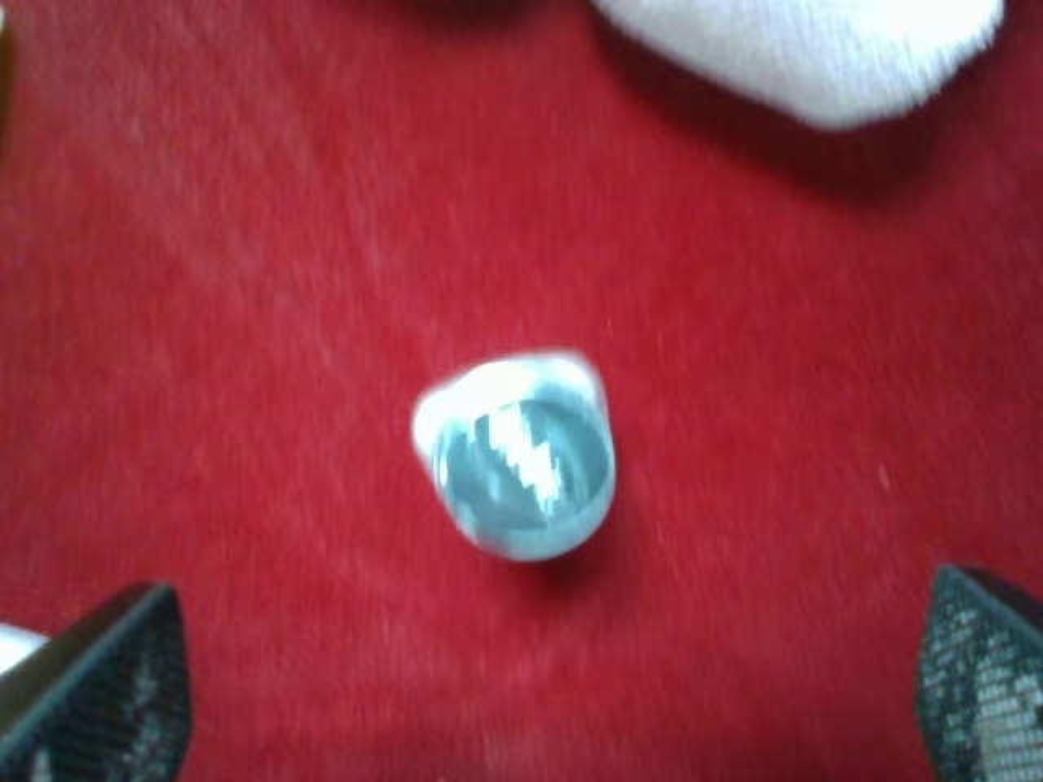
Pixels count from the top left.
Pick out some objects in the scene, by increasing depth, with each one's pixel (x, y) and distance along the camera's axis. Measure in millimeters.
white object: [519, 450], 185 mm
white fuzzy cloth: [827, 64], 218 mm
white object: [17, 644], 251 mm

